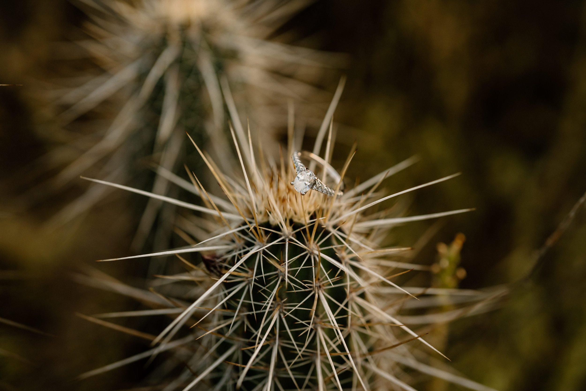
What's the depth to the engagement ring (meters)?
0.144 m
